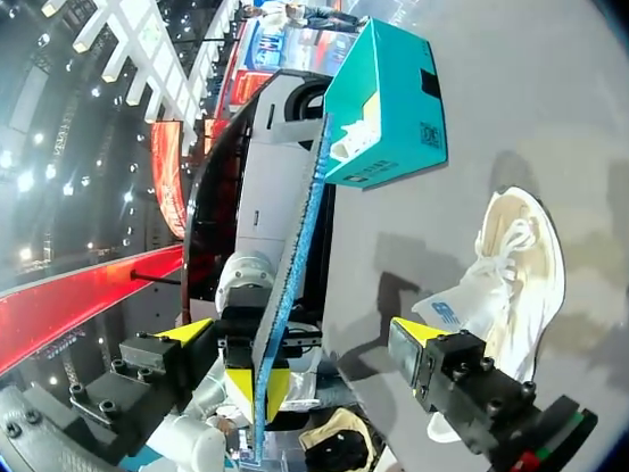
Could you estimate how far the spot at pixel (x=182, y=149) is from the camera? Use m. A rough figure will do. around 5.35 m
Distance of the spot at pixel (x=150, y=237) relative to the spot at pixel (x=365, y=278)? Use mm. around 6543 mm
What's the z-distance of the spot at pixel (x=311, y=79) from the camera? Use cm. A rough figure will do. around 268 cm
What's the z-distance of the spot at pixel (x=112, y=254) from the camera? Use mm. around 4212 mm
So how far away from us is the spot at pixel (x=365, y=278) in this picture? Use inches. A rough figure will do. around 26 in
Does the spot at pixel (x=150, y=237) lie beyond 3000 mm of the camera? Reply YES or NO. YES
